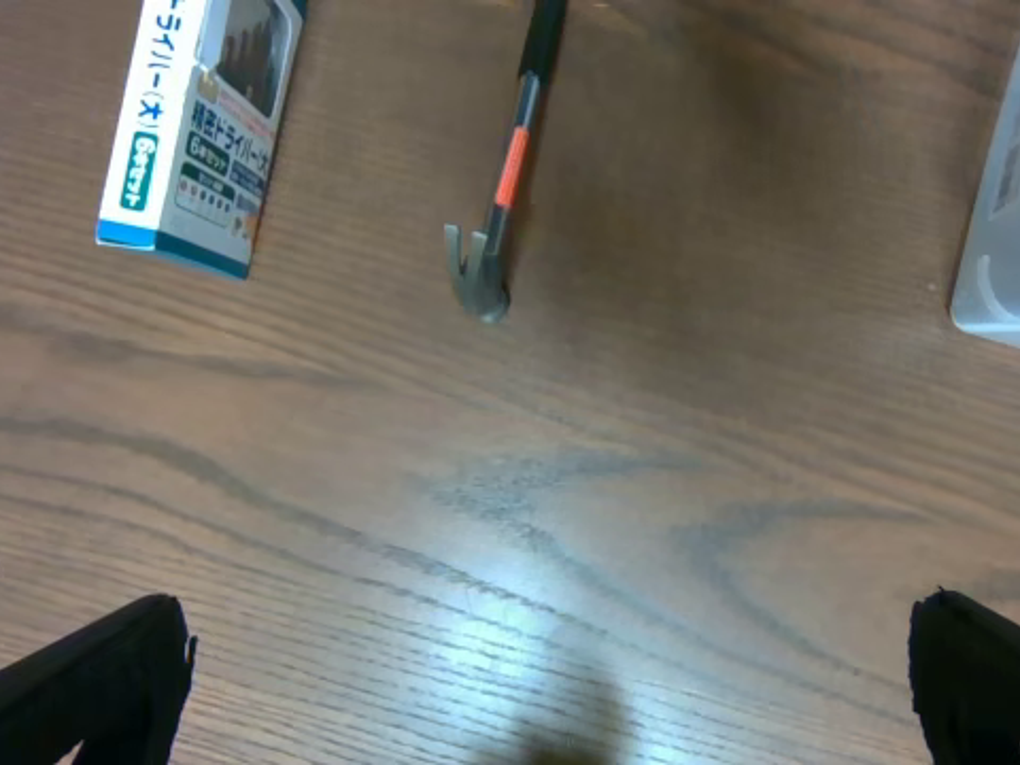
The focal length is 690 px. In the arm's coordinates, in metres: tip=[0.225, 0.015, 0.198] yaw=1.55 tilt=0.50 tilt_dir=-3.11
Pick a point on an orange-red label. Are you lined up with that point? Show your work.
Orange-red label: pixel (506, 190)
Going straight down, the gripper lands at: (580, 480)
Error right in the image ~ -0.030 m
Error up in the image ~ 0.119 m
Image right, in the arm's axes = (cos(yaw), sin(yaw)) = (cos(1.55), sin(1.55)) = (0.021, 1.000)
Image up, in the arm's axes = (-sin(yaw), cos(yaw)) = (-1.000, 0.021)
Move = error right * image right + error up * image up = -0.030 * (0.021, 1.000) + 0.119 * (-1.000, 0.021) = (-0.120, -0.028) m
Target = tip + move = (0.225, 0.015) + (-0.120, -0.028) = (0.105, -0.013) m
Length of the move = sqrt((-0.120)**2 + (-0.028)**2) = 0.123 m
Lined up (within 0.02 m)? 0.123 >= 0.02, so no
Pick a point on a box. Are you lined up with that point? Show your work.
Box: pixel (185, 192)
Going straight down, the gripper lands at: (580, 480)
Error right in the image ~ -0.144 m
Error up in the image ~ 0.108 m
Image right, in the arm's axes = (cos(yaw), sin(yaw)) = (cos(1.55), sin(1.55)) = (0.021, 1.000)
Image up, in the arm's axes = (-sin(yaw), cos(yaw)) = (-1.000, 0.021)
Move = error right * image right + error up * image up = -0.144 * (0.021, 1.000) + 0.108 * (-1.000, 0.021) = (-0.111, -0.142) m
Target = tip + move = (0.225, 0.015) + (-0.111, -0.142) = (0.114, -0.127) m
Length of the move = sqrt((-0.111)**2 + (-0.142)**2) = 0.180 m
Lined up (within 0.02 m)? 0.180 >= 0.02, so no
